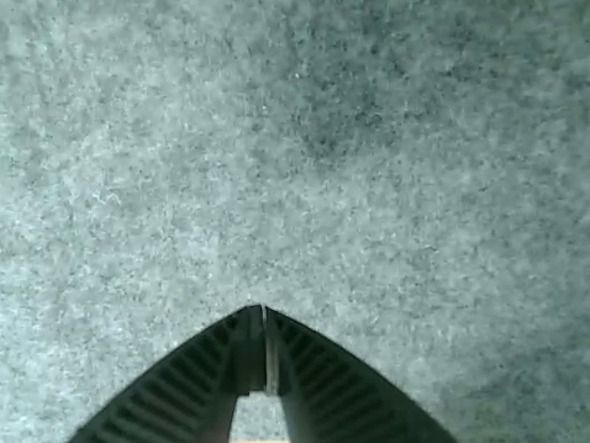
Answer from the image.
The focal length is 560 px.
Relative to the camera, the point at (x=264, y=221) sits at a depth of 0.171 meters.
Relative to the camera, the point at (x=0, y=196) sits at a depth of 0.168 meters.
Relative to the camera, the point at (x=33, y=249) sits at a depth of 0.174 meters.
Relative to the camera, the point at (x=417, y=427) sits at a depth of 0.084 meters.
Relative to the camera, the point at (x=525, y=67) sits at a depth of 0.155 meters.
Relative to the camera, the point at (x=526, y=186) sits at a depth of 0.168 meters.
